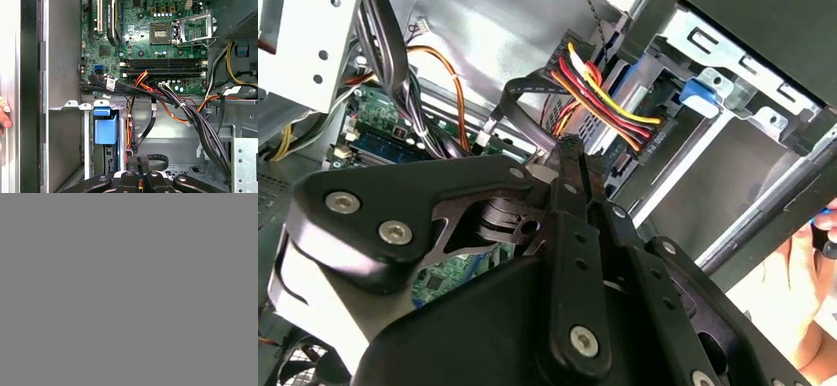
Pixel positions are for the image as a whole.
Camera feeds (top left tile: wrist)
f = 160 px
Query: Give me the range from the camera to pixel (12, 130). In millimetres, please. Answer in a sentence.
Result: In camera coordinates, pixel (12, 130) has a depth of 349 mm.
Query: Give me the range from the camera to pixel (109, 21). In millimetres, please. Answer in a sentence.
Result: In camera coordinates, pixel (109, 21) has a depth of 245 mm.
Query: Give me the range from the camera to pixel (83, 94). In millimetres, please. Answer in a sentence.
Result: In camera coordinates, pixel (83, 94) has a depth of 321 mm.
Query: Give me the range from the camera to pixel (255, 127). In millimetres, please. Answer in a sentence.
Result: In camera coordinates, pixel (255, 127) has a depth of 175 mm.
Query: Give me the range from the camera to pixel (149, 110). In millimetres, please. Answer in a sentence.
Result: In camera coordinates, pixel (149, 110) has a depth of 326 mm.
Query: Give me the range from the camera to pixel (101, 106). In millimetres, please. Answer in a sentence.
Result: In camera coordinates, pixel (101, 106) has a depth of 175 mm.
